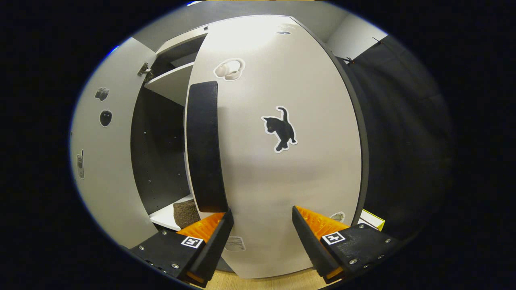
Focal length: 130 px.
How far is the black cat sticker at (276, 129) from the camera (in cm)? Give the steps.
Real size ≈ 3.4 cm
Opposite edges: (266, 134), (292, 124)
Size in pixels = √((292 − 266)² + (134 − 124)²) = 28 px
Depth = focal length × real size / size in pixels = 130 × 3.4 / 28 = 15.8 cm
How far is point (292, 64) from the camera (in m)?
0.16
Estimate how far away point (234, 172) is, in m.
0.15
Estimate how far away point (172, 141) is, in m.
0.42
